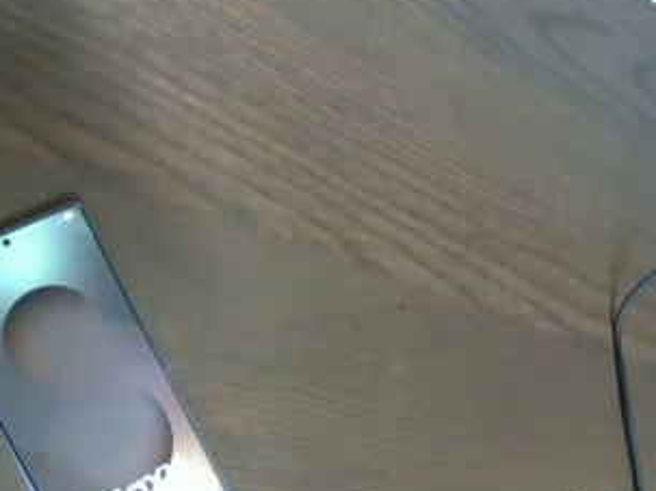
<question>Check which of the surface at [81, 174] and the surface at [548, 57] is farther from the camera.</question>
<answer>the surface at [548, 57]</answer>
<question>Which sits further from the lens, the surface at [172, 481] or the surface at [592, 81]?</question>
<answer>the surface at [592, 81]</answer>
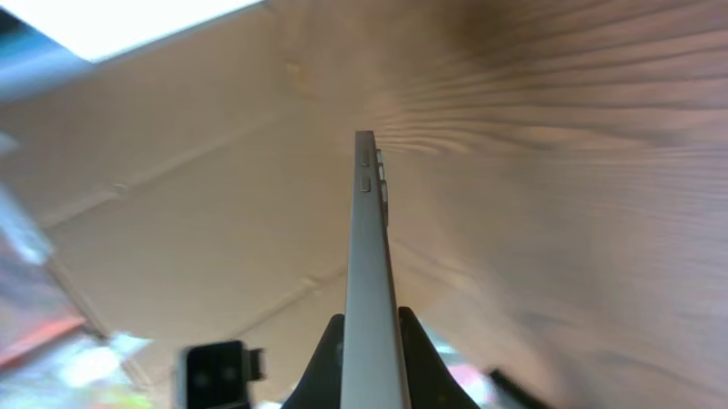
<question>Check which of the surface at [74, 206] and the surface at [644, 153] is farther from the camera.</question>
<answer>the surface at [74, 206]</answer>
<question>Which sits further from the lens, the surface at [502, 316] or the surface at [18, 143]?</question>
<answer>the surface at [18, 143]</answer>
